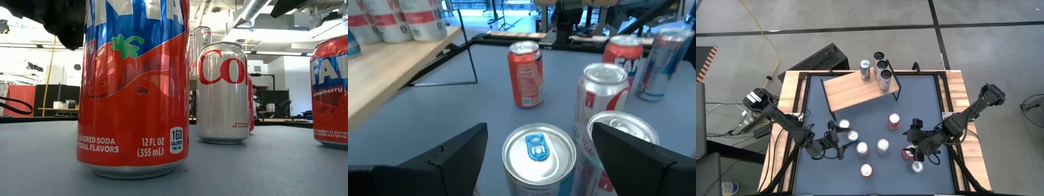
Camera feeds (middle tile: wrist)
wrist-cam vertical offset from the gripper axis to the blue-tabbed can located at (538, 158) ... 23 mm down
